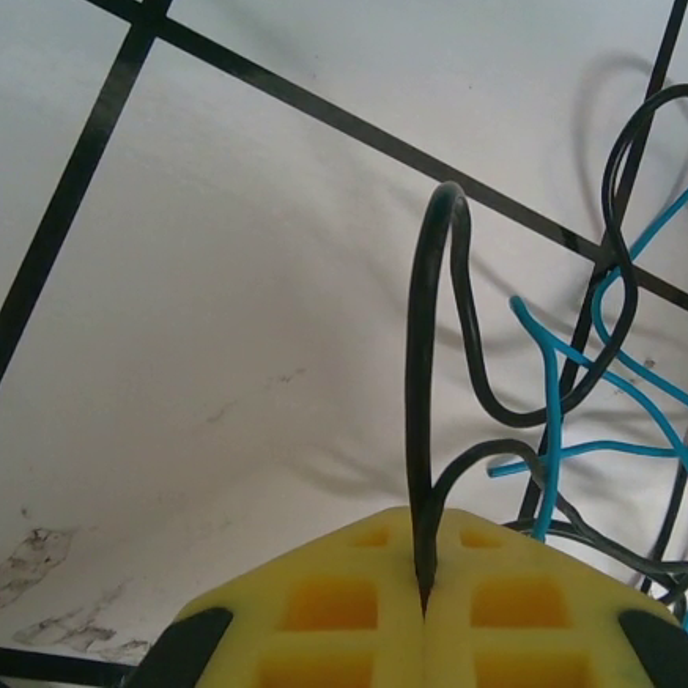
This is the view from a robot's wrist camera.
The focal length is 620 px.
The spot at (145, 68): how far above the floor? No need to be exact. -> 0cm
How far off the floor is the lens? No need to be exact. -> 11cm
